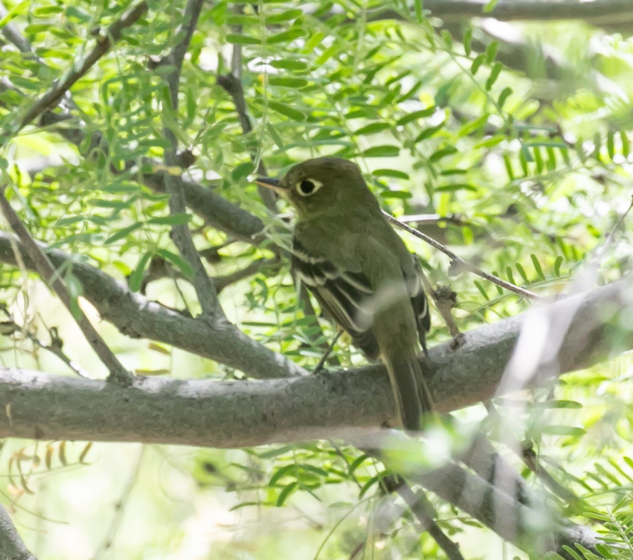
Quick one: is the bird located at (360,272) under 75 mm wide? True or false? true
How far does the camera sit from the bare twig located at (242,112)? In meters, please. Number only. 0.453
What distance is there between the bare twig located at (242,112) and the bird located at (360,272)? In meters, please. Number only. 0.088
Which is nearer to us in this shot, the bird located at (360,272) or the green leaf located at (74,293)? green leaf
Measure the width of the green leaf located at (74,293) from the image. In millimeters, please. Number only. 5
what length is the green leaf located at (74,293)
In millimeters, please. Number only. 15
